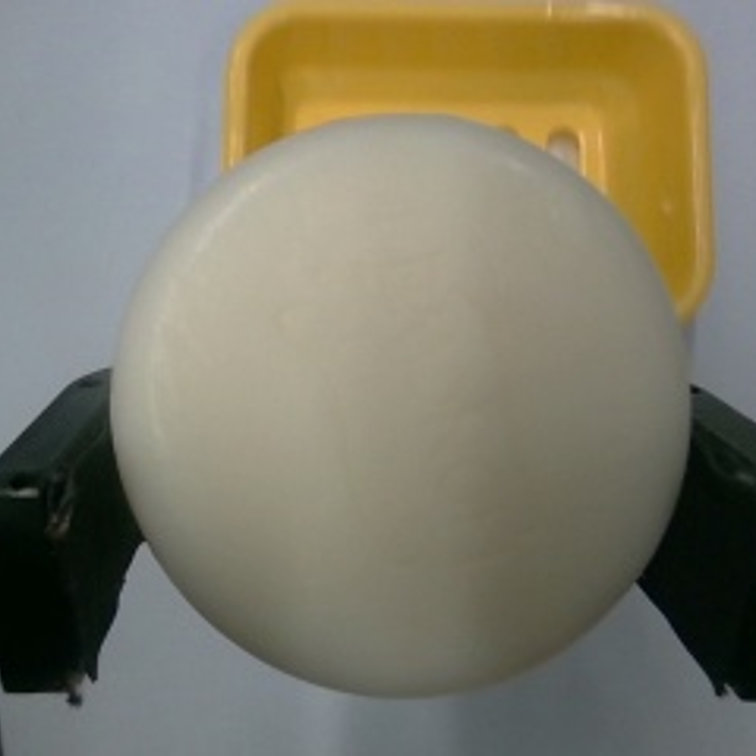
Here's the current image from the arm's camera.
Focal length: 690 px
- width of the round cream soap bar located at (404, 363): 2.2 inches
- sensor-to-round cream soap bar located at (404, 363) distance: 2.4 inches
